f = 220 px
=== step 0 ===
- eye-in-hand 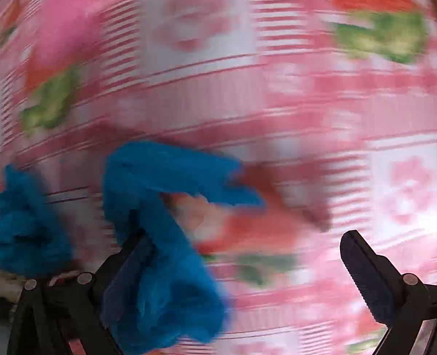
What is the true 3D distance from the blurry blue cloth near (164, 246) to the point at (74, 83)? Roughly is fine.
Approximately 12 centimetres.
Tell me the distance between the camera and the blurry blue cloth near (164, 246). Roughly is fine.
Looks like 12 centimetres.
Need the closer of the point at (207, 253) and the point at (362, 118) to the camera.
The point at (362, 118).
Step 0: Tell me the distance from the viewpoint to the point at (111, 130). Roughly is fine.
The camera is 12 centimetres from the point at (111, 130).
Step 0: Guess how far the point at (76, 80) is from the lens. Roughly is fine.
Close to 12 centimetres.
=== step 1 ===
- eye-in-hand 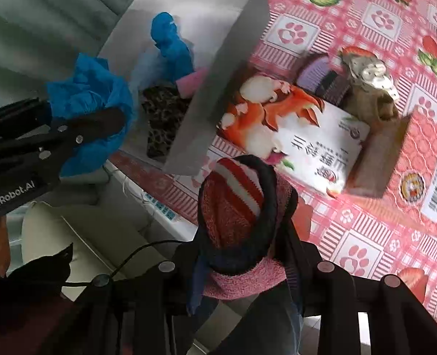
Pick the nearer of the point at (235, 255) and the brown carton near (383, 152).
The point at (235, 255) is nearer the lens.
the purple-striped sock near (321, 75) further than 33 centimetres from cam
no
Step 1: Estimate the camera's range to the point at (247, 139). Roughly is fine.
Roughly 23 centimetres.
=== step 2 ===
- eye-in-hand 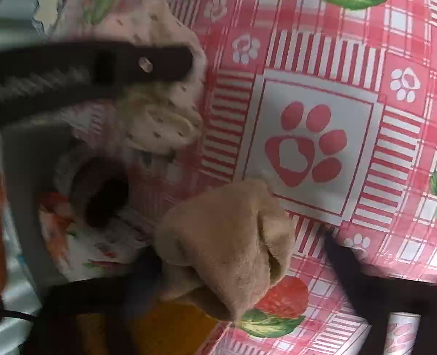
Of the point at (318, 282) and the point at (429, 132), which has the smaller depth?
That's the point at (429, 132).
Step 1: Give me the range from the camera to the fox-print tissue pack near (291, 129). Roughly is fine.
Maybe 22 centimetres.
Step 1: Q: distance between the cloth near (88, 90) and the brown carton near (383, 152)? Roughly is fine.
My estimate is 23 centimetres.
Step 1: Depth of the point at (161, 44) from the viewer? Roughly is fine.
The camera is 31 centimetres from the point at (161, 44).
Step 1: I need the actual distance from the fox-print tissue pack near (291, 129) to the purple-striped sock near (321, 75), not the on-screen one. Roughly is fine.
Just about 9 centimetres.
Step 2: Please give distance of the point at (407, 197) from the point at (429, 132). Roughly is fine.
4 centimetres or so.
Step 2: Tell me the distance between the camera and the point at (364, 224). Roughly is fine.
The camera is 10 centimetres from the point at (364, 224).
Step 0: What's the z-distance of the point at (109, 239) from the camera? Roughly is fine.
I'd say 14 centimetres.
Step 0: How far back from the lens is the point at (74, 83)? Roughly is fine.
I'd estimate 12 centimetres.
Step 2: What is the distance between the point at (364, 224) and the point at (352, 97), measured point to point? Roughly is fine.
Looks like 7 centimetres.
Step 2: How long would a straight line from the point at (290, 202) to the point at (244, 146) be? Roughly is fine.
The distance is about 4 centimetres.
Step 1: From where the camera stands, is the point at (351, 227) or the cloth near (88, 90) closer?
The cloth near (88, 90) is closer.
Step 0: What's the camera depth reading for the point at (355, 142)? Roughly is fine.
The depth is 11 centimetres.
